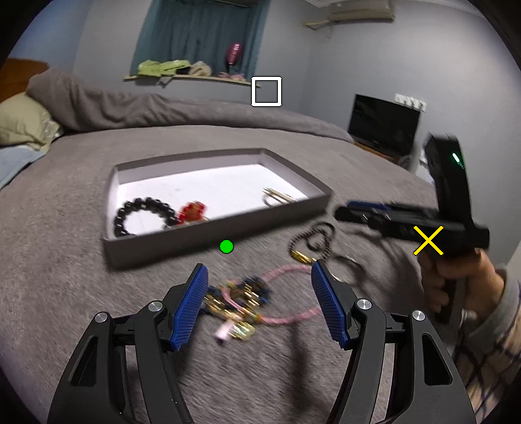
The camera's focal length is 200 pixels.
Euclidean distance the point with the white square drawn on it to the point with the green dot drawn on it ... 2632 mm
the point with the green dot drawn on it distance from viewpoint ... 199 mm
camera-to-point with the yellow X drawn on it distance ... 126 mm
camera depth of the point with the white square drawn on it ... 2252 mm
